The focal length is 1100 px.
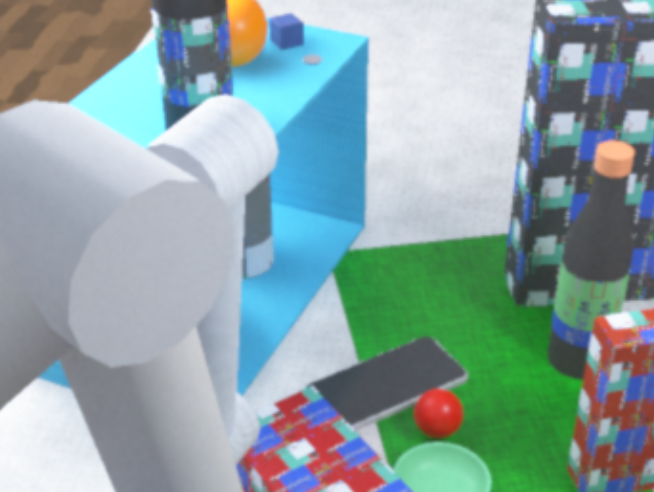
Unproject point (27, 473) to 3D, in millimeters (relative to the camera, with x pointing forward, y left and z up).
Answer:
(937, 254, -193)

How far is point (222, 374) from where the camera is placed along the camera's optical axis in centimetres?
68.7

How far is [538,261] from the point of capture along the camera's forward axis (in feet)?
3.543

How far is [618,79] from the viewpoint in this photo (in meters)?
0.966

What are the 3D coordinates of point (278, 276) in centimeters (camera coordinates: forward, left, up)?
(114.6, 5.1, -3.2)

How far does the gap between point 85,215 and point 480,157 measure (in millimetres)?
973

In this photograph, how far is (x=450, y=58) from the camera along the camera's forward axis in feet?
5.121

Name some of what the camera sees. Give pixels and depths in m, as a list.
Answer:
- cube (287, 31): 1.059 m
- ball (438, 414): 0.940 m
- box (645, 399): 0.848 m

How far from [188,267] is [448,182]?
870 mm

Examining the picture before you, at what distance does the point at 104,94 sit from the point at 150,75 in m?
0.052

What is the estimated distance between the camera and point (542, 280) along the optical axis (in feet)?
3.591

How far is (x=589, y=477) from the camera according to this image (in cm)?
88.9

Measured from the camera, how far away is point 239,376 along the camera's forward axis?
102.5 centimetres

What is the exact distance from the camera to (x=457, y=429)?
3.199 ft
